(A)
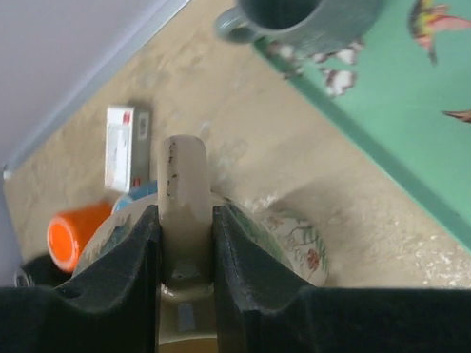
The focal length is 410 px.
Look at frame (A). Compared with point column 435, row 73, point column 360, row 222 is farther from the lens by 5.4 cm.
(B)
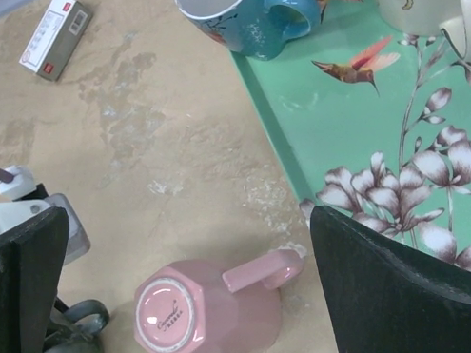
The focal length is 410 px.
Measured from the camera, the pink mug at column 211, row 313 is 26.3 cm away.
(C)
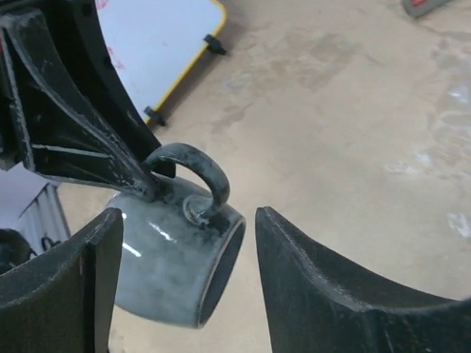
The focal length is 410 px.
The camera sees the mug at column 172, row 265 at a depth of 23.9 cm.
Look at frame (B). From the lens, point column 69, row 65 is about 55.2 cm away.
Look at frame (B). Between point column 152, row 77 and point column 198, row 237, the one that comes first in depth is point column 198, row 237.
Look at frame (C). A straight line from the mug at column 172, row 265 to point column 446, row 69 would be 34.2 cm long.
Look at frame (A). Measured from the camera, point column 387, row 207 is 38.5 cm away.
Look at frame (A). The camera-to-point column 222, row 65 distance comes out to 46.9 cm.
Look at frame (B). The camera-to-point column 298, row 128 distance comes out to 37.6 cm.
